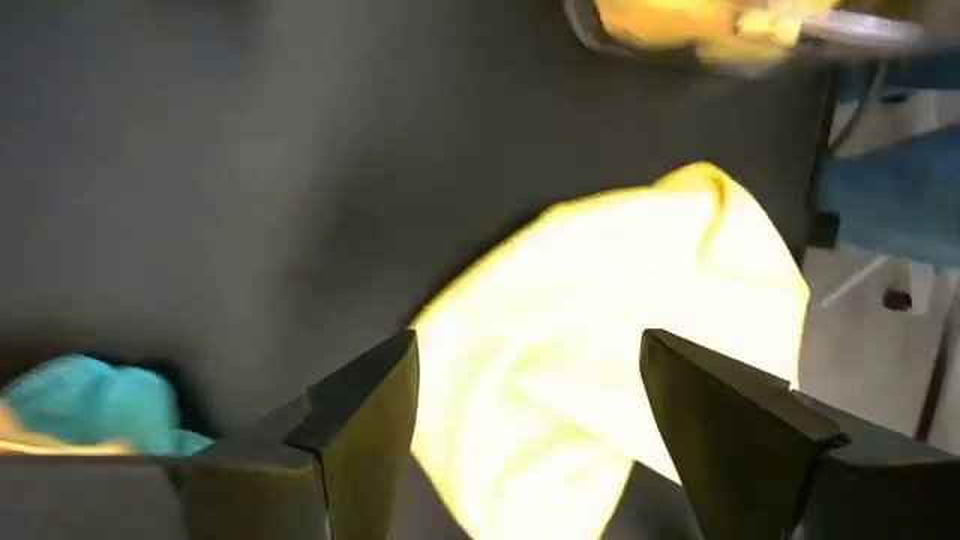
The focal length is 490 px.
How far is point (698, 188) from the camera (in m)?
0.281
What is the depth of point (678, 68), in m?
0.276
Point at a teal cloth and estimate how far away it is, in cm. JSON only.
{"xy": [87, 402], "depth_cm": 20.6}
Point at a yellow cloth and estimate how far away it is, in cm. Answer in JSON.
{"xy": [662, 255], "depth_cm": 27.1}
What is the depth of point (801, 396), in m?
0.072
